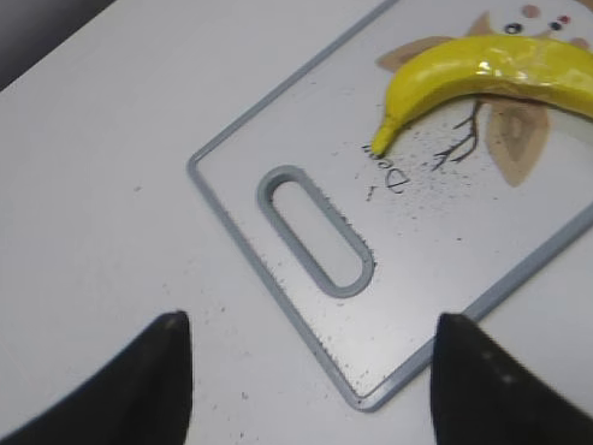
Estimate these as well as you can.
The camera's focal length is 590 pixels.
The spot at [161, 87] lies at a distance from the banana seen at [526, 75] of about 292 millimeters.
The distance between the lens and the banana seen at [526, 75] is 363 millimeters.
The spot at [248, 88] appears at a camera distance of 471 millimeters.
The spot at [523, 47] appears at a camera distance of 366 millimeters.
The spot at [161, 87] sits 500 millimeters from the camera.
